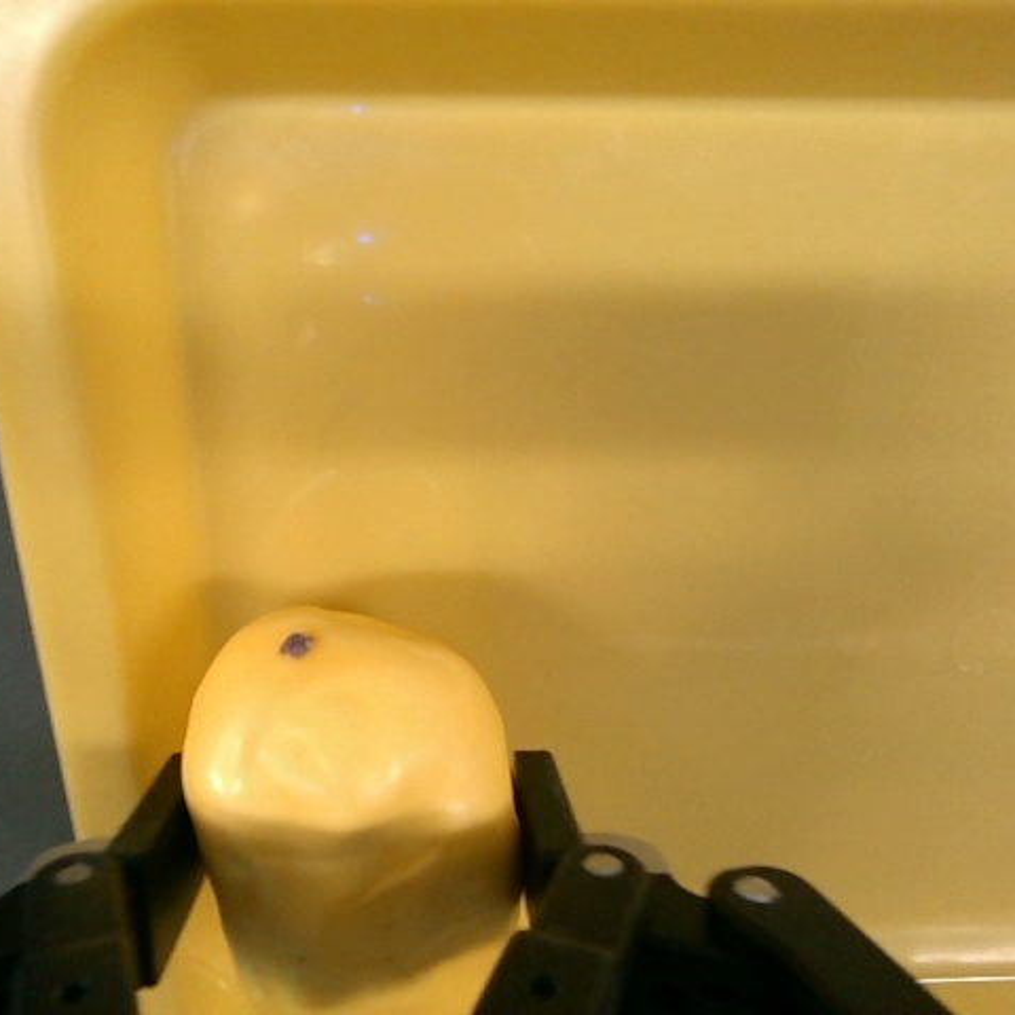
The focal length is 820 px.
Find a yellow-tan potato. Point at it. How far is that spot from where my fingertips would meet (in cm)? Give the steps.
Where the fingertips would meet: at (363, 826), depth ≈ 16.4 cm
Yellow-tan potato: at (347, 794), depth ≈ 12.0 cm
Forward = object depth − fingertip depth = 12.0 − 16.4 = -4.4 cm
Right of the fingertips ≈ 0.1 cm
Down from the fingertips ≈ -2.2 cm
Straight-line distance = √(forward² + right² + down²) = √((-4.4)² + 0.1² + (-2.2)²) = 4.9 cm
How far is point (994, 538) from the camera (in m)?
0.17
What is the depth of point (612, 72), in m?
0.14
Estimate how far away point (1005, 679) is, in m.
0.18
